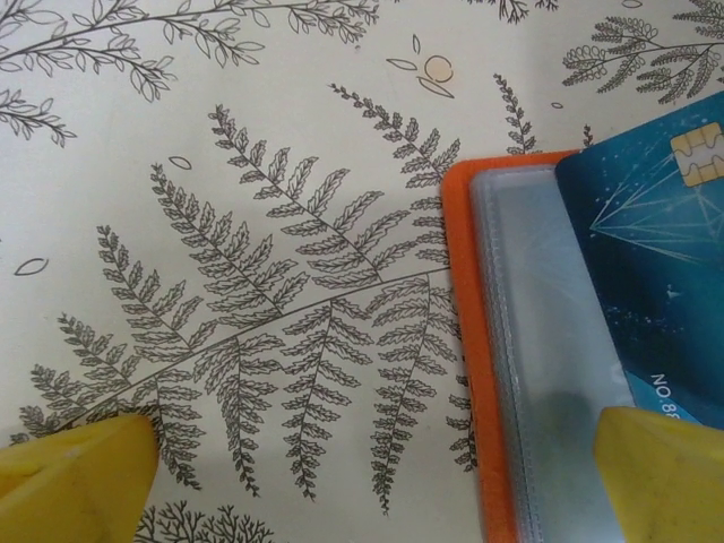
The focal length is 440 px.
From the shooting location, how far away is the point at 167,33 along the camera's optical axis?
103 mm

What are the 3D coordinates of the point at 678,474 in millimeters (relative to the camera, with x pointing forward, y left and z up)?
(69, -50, -32)

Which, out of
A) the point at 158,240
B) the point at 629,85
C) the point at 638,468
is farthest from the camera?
the point at 629,85

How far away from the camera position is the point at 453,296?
10.9cm

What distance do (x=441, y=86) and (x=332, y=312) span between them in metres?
0.064

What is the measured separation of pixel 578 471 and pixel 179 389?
93 millimetres

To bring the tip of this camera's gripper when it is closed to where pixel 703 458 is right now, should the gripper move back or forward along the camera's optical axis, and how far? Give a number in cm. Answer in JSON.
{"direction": "back", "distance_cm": 2.6}

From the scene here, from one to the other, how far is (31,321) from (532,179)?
0.118 m

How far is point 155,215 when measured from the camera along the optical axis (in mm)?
100

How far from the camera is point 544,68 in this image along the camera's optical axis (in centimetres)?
11.8

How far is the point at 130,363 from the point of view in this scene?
97 millimetres

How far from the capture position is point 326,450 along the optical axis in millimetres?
102

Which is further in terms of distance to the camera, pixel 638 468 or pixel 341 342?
pixel 341 342

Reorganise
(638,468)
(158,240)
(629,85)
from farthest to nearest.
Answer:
1. (629,85)
2. (158,240)
3. (638,468)

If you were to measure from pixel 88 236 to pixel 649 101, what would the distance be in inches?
5.87

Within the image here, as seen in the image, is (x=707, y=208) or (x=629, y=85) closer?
(x=707, y=208)

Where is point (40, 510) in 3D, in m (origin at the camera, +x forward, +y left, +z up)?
(0.064, 0.048, -0.035)

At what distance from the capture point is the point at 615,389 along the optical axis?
0.103 metres

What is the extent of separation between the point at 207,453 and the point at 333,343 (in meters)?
0.037

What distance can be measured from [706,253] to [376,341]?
0.238 feet

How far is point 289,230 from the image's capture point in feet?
0.342

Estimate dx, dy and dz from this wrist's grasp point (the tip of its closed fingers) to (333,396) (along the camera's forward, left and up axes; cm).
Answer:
(1.0, 0.9, 0.5)

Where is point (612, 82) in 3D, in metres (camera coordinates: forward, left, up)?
(0.121, -0.068, 0.053)

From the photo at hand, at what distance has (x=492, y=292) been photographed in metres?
0.104

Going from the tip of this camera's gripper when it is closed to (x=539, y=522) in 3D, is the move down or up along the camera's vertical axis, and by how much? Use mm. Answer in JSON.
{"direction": "down", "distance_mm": 23}

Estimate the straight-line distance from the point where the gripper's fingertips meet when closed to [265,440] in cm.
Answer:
2.6

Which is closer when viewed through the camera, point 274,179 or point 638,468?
point 638,468
